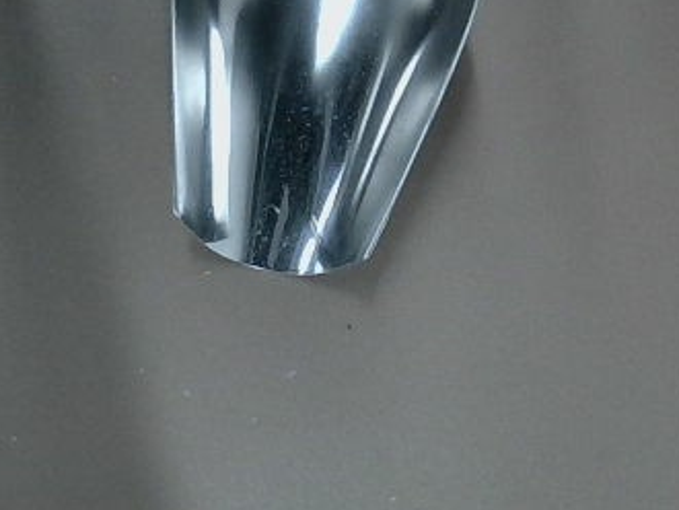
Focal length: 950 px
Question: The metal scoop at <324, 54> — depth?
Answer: around 31.6 centimetres

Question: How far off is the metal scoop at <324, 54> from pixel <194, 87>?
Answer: around 4.4 centimetres

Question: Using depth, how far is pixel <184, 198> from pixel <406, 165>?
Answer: around 7.6 centimetres

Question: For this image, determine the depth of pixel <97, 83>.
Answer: around 34.1 centimetres

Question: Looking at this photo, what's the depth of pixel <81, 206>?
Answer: around 34.1 centimetres

